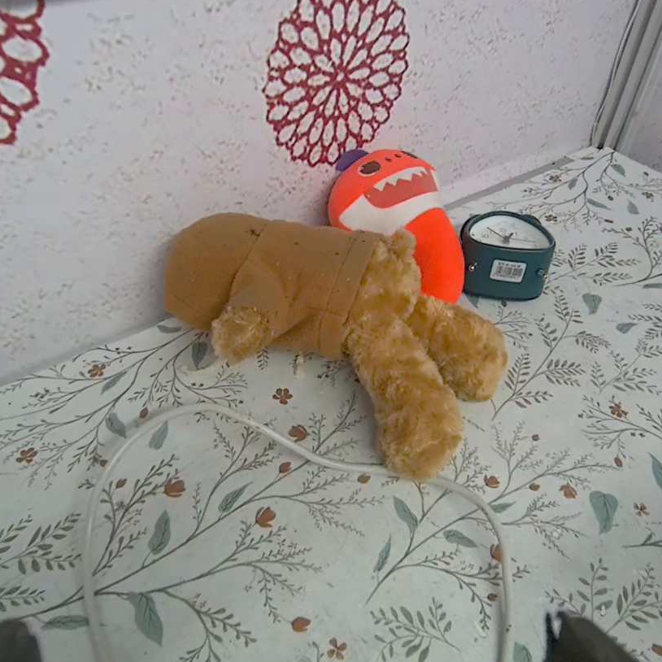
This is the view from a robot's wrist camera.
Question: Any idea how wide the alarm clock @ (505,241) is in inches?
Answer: About 3.2 inches.

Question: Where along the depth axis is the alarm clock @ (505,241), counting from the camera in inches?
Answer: About 21.1 inches.

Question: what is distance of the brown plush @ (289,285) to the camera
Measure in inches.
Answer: About 16.9 inches.

